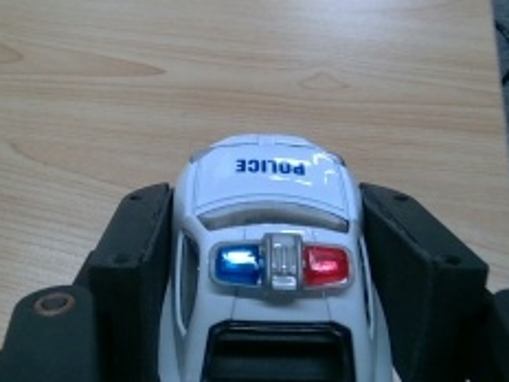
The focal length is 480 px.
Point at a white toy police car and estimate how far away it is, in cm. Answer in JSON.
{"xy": [277, 361], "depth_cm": 7.9}
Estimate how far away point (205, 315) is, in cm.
8.0
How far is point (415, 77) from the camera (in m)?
0.21
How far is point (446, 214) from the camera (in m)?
0.18
